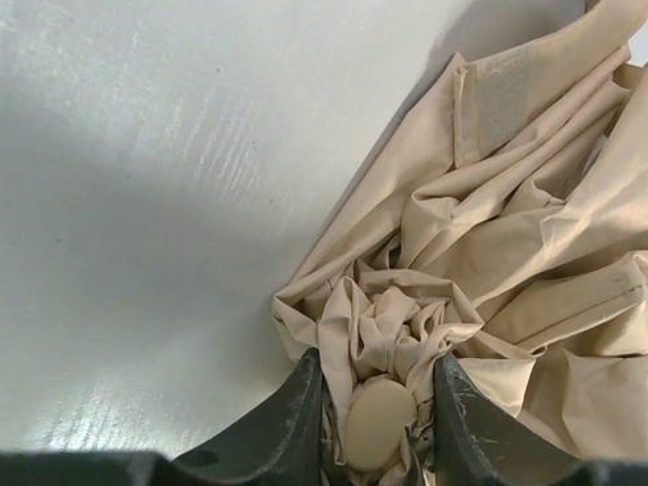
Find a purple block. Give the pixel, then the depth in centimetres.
I'd need a view that shows the purple block, and this one doesn't.
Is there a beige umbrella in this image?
yes
